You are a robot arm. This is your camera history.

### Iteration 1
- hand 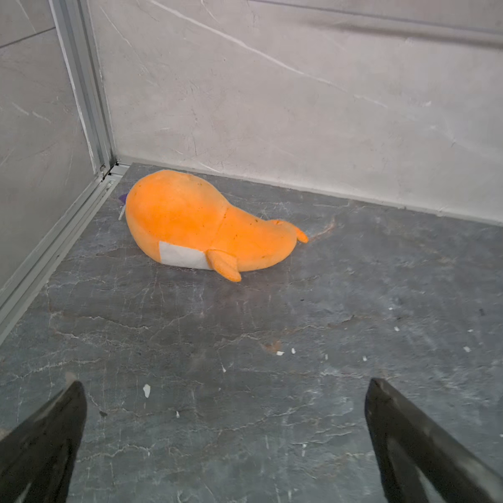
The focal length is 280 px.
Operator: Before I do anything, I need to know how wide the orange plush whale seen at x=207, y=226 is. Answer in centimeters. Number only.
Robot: 8.2

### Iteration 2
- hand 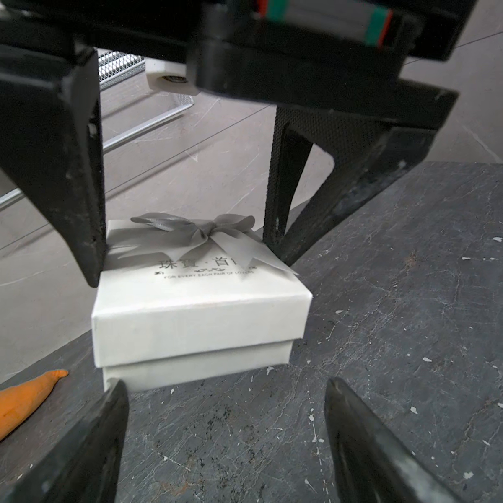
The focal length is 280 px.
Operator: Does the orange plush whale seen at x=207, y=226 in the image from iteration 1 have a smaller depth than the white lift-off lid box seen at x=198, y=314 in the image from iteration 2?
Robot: no
